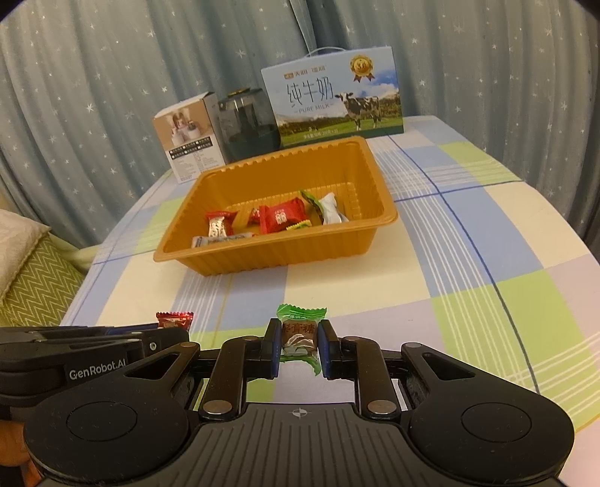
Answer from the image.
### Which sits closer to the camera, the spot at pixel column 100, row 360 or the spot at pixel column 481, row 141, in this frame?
The spot at pixel column 100, row 360.

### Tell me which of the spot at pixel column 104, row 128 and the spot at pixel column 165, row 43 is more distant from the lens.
The spot at pixel column 104, row 128.

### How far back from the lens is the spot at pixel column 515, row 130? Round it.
72 cm.

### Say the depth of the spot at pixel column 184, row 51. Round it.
58 cm.

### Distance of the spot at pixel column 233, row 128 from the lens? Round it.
55 cm.

